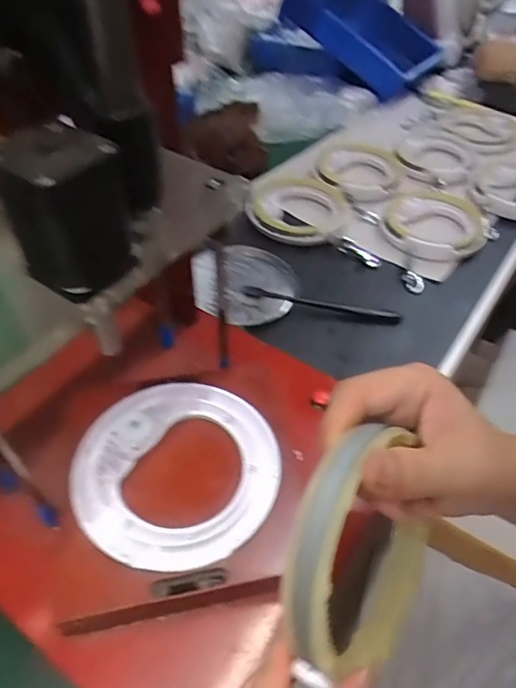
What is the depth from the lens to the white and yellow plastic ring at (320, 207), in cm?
66.1
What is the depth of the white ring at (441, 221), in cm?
65.6
